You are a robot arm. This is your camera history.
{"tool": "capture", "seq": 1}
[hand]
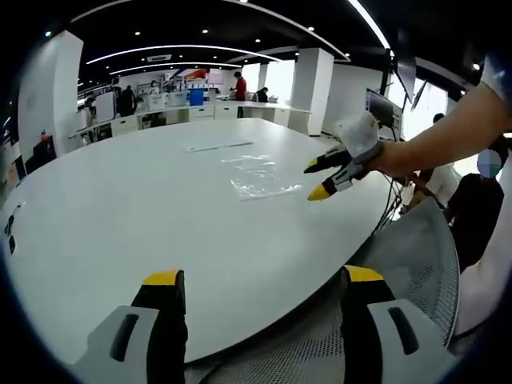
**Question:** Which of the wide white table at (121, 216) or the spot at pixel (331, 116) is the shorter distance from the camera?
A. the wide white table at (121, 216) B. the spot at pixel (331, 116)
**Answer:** A

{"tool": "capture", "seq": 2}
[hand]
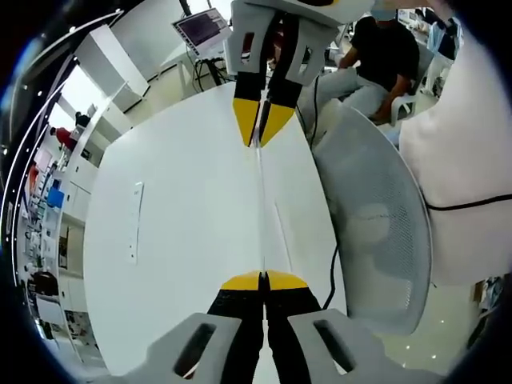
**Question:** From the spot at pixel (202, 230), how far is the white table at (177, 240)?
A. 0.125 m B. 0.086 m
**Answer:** B

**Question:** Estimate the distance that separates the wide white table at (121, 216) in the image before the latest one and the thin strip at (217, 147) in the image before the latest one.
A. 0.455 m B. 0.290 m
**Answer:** A

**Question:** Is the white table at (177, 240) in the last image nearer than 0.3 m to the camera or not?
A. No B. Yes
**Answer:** A

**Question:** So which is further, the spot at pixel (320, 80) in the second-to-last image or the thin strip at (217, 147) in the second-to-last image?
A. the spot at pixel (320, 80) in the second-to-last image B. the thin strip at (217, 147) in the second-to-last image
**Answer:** A

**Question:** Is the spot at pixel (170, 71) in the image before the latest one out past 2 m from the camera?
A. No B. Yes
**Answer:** B

